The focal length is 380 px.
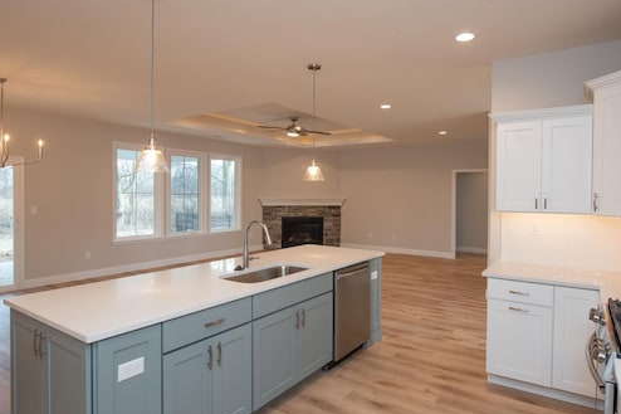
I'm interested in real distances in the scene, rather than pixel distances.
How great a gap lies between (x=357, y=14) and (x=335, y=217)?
301 inches

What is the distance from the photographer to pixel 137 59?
3.47 meters

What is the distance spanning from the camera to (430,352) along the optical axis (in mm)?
3504

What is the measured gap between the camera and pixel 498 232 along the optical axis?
330cm

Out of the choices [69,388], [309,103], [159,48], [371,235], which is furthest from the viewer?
[371,235]

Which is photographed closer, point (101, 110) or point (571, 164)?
point (571, 164)

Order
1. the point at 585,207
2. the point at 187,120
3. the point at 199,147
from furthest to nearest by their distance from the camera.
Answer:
the point at 199,147
the point at 187,120
the point at 585,207

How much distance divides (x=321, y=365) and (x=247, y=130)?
5617mm

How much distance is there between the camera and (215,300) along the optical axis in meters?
2.18

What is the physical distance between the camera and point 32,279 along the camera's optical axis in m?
6.05

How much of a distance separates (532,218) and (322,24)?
7.56 ft

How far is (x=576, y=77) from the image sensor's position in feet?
9.40

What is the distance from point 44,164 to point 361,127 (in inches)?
198

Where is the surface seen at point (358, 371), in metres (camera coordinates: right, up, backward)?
(0.42, -1.38, -3.21)

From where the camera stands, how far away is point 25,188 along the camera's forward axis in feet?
19.4

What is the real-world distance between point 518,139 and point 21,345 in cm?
343

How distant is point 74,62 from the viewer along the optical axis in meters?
3.59

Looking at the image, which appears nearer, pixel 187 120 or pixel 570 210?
pixel 570 210

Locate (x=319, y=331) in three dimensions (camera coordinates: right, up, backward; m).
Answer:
(0.09, -0.99, -3.05)

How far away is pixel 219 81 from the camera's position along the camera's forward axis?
4066mm

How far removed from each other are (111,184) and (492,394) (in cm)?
655

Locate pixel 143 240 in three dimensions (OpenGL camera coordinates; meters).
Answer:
(-3.03, -0.61, -7.29)
